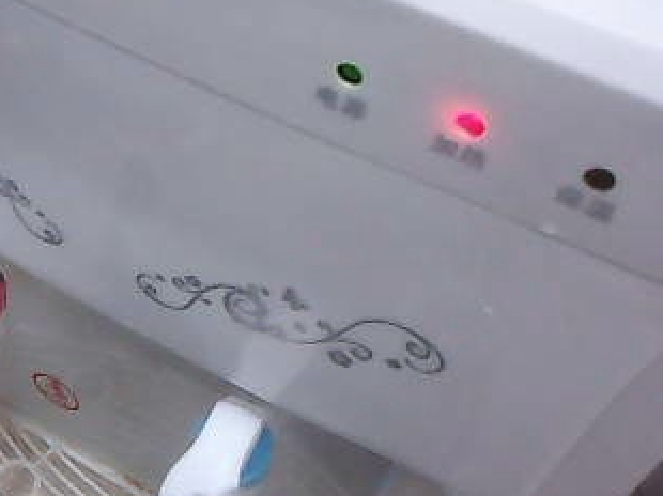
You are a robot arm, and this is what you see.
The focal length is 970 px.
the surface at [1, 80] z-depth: 225 mm
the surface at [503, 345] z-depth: 212 mm
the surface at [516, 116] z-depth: 167 mm
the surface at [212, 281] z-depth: 243 mm
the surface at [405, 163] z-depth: 186 mm
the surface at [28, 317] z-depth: 346 mm
